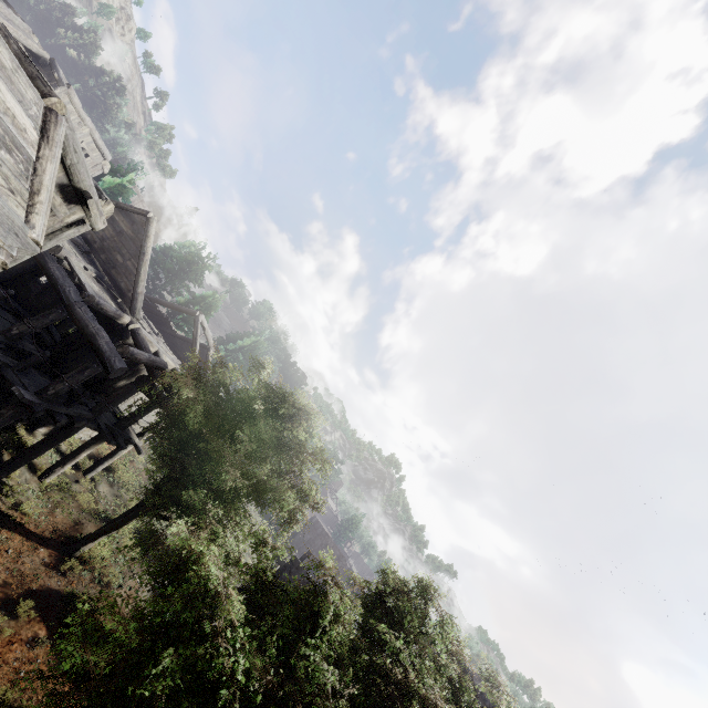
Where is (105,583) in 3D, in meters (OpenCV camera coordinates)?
(-8.53, 7.88, 12.16)

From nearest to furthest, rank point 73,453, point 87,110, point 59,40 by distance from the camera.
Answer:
point 73,453 < point 59,40 < point 87,110

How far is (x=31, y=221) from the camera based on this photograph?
4918 millimetres

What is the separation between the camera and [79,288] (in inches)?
564

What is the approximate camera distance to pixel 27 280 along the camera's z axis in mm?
13914

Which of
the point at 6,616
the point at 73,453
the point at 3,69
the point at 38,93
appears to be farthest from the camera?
the point at 73,453

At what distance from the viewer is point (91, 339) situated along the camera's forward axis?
11.4 m

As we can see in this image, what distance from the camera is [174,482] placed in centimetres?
1043

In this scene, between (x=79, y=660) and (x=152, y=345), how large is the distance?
13824mm

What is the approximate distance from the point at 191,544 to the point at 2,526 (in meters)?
10.0

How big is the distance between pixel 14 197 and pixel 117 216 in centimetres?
1364

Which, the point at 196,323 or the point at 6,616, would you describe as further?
the point at 196,323

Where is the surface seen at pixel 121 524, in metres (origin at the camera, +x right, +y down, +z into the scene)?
(-7.96, 5.84, 12.09)

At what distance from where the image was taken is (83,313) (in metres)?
11.7

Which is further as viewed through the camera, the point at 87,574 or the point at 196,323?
the point at 196,323

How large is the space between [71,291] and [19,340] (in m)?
2.20

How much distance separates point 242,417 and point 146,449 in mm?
13659

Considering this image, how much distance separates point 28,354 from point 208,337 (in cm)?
1581

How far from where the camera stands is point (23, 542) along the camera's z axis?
11.2 metres

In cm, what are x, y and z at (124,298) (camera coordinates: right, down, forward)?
(-948, -231, 1462)

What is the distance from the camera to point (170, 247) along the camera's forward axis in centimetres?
4744

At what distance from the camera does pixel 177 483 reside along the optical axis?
10.5 meters
